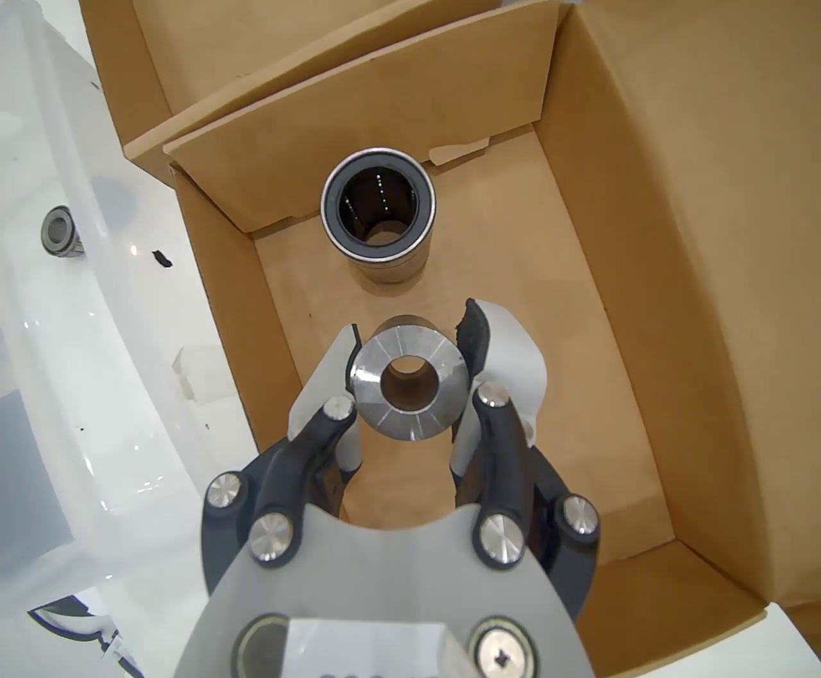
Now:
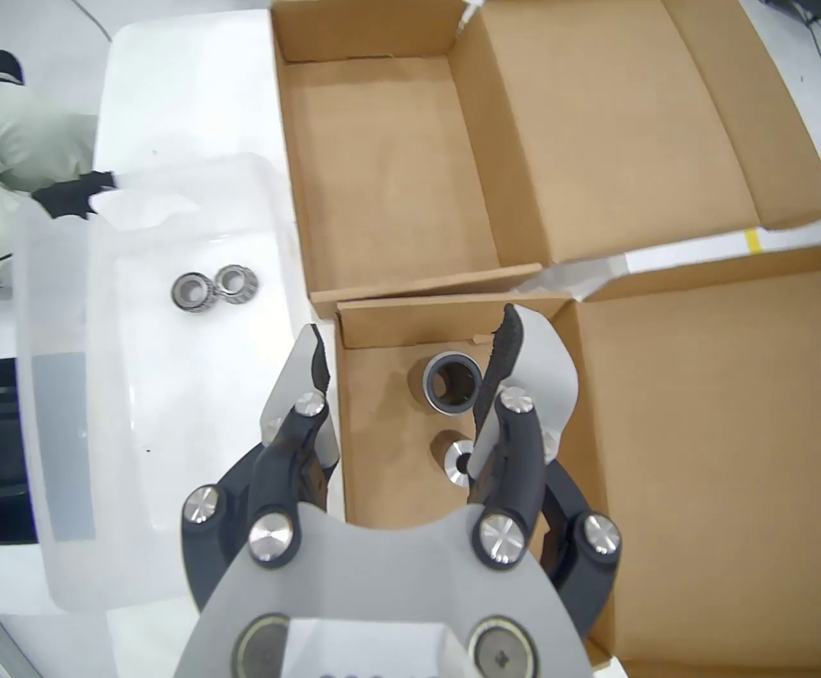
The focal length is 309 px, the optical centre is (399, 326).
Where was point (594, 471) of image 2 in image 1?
[688, 301]
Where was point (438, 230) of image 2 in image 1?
[339, 26]
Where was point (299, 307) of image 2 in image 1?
hidden
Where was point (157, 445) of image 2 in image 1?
[88, 422]
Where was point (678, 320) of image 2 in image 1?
out of view
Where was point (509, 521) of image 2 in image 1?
on the gripper
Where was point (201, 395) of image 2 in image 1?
[112, 352]
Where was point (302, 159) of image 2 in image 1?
[143, 20]
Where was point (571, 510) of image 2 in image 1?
on the gripper
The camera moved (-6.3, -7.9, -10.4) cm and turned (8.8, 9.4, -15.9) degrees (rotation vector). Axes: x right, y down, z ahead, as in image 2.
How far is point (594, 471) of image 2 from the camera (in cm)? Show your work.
Same point in image 1: (688, 301)
Lens distortion: too large to triangulate
Depth by eye ≈ 24.4 cm
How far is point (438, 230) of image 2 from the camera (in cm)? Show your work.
Same point in image 1: (339, 26)
Lens distortion: too large to triangulate
Depth by eye ≈ 32.8 cm
